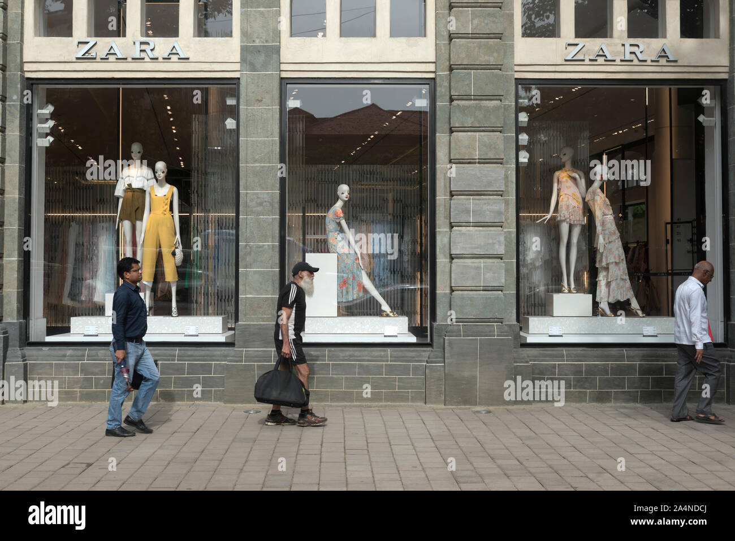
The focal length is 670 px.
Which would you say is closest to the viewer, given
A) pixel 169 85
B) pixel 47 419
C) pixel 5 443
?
pixel 5 443

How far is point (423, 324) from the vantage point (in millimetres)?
10031

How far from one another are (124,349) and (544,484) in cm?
478

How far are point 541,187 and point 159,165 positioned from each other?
6054mm

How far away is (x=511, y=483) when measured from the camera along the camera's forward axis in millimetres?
5969

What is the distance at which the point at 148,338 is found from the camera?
10023 millimetres

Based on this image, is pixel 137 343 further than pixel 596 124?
No

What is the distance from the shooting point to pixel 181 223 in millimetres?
10602

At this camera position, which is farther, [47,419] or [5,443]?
[47,419]

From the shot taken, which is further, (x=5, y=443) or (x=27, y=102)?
(x=27, y=102)

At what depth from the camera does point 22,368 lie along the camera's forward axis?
9.55m

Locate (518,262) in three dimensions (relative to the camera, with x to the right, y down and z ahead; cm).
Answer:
(226, -12, 1000)

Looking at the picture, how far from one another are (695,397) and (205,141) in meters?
8.40

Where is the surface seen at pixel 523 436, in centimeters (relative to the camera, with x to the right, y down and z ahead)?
(183, 194, 780)

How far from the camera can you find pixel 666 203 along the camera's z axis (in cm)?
1070

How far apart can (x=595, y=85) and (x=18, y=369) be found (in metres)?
9.54

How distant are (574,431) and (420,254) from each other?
3.51 metres

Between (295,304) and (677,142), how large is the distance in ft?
22.2

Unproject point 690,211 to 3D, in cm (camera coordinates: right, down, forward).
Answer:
(511, -93, 1055)

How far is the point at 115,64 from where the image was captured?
9.96 m

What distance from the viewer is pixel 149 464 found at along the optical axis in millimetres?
6496

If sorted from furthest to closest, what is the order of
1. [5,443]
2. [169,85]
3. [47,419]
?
[169,85] > [47,419] > [5,443]

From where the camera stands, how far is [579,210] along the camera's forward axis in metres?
10.6
